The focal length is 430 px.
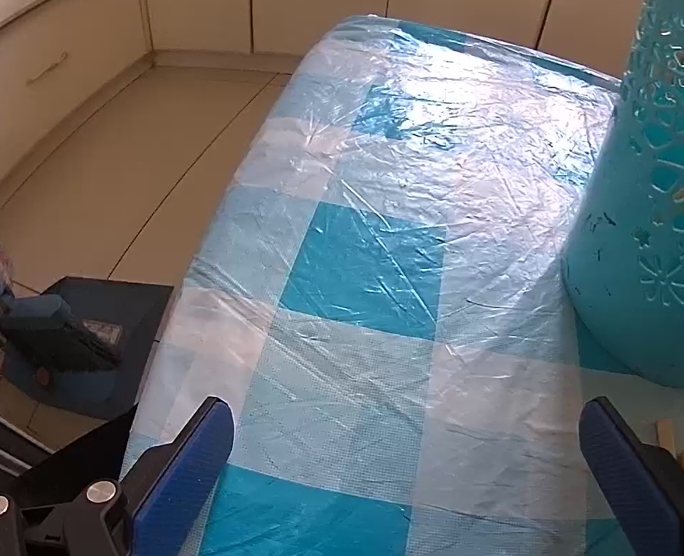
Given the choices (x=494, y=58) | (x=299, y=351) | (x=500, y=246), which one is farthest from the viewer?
(x=494, y=58)

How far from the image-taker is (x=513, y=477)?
113 millimetres

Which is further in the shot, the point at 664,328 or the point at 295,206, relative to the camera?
the point at 295,206

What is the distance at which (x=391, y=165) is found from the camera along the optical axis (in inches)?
7.85

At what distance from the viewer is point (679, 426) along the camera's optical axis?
118 mm

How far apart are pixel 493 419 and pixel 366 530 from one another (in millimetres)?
53

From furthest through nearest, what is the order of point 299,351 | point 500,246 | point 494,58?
point 494,58
point 500,246
point 299,351

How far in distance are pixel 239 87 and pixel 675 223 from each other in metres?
1.180

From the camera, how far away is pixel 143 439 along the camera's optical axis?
0.117m

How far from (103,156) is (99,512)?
106.8cm

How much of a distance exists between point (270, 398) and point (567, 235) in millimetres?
138

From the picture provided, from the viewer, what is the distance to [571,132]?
233mm

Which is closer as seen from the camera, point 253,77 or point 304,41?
point 304,41

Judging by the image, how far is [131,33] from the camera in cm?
101.9

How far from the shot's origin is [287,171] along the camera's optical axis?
0.637 ft

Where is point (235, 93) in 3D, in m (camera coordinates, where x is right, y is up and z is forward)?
(-0.300, 0.492, 1.067)

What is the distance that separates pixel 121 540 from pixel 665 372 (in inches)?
6.74

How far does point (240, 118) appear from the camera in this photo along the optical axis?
3.245 feet

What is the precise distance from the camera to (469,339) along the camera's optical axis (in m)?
0.144

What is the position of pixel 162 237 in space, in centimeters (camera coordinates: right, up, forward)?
(-33.7, 7.5, 75.4)

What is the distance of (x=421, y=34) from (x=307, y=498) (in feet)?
1.077

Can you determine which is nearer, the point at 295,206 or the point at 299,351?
the point at 299,351

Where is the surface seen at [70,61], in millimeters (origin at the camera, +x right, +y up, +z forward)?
(-723, 544, 844)
